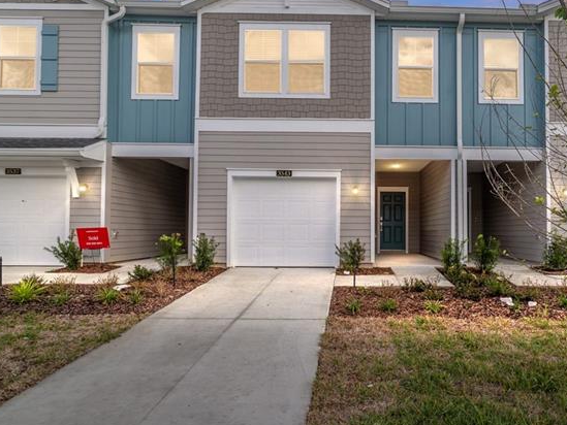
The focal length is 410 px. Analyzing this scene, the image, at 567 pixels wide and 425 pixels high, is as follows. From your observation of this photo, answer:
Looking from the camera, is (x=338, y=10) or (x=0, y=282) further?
(x=338, y=10)

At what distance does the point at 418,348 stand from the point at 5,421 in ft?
10.9

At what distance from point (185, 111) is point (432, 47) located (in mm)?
6150

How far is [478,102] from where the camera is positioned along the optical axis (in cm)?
939

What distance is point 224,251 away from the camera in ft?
32.9

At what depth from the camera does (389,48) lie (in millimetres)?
9805

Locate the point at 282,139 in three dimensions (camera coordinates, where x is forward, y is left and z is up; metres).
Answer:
(9.91, -0.11, 1.70)

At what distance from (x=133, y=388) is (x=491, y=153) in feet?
29.7

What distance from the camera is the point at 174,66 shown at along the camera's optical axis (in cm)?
1059

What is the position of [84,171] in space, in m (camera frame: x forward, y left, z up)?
(10.90, 4.45, 0.94)

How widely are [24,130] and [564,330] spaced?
38.8ft

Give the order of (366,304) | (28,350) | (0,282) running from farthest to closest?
(0,282) > (366,304) > (28,350)

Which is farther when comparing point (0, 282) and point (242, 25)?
point (242, 25)

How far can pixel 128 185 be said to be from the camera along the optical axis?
1168cm

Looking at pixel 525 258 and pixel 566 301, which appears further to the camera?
pixel 525 258

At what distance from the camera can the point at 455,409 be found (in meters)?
2.67

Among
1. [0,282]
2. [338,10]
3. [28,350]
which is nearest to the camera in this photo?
[28,350]

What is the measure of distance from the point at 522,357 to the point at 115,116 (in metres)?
10.2

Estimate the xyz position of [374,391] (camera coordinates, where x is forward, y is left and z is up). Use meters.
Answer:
(3.12, -0.74, -1.40)

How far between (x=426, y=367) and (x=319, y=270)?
5.83 metres

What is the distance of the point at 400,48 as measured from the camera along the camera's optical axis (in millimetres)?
9820

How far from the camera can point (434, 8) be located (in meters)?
9.36

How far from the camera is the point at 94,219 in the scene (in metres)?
10.8
